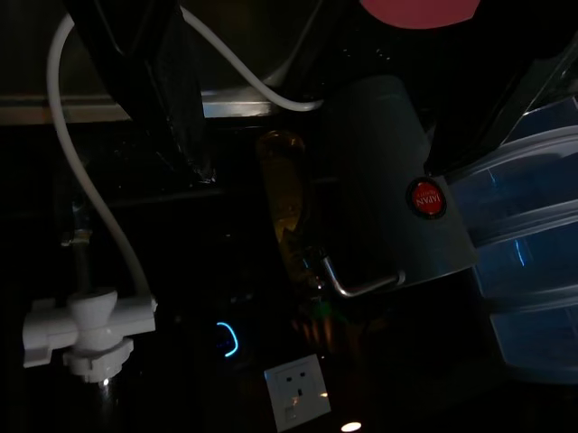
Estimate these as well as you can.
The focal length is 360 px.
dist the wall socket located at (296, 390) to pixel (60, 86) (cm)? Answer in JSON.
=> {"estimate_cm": 47.1}
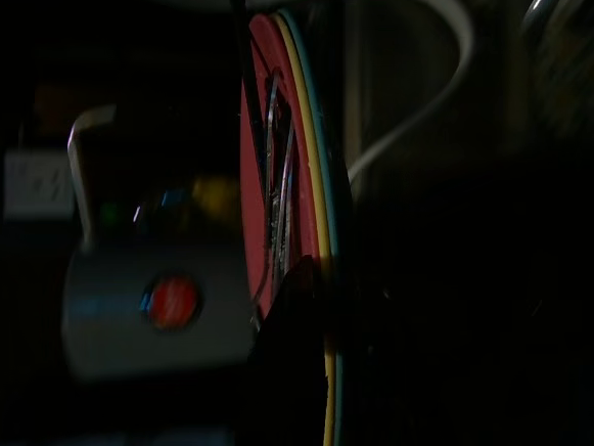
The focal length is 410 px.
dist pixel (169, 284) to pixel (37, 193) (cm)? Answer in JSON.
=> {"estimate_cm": 28.3}
